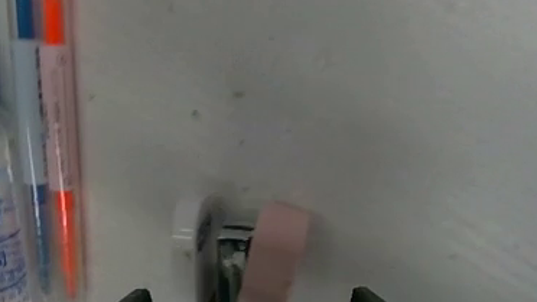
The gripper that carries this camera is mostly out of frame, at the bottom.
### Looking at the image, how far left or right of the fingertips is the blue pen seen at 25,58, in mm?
left: 73

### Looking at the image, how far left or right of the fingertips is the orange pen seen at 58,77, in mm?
left: 63

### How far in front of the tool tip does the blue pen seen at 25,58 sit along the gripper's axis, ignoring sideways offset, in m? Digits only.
0.075

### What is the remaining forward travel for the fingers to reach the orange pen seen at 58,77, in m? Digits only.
0.071

